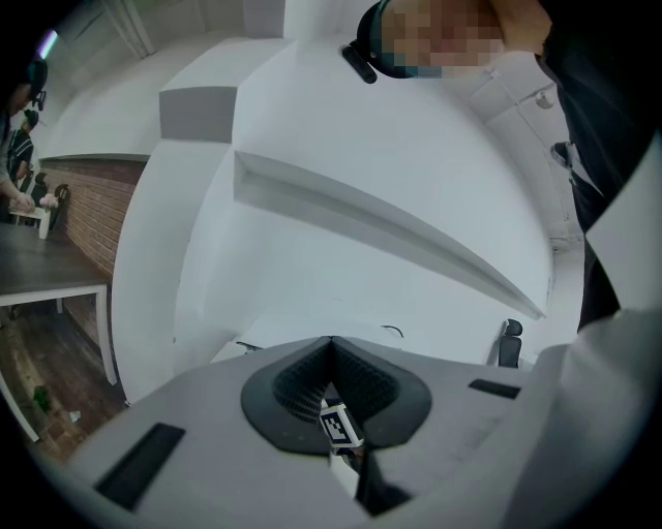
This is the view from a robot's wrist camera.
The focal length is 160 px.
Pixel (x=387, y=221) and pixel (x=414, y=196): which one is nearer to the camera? pixel (x=414, y=196)
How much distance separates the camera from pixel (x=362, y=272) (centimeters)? 70.4 centimetres
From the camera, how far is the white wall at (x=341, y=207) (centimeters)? 69.1 centimetres
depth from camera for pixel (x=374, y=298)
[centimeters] 71.4 centimetres
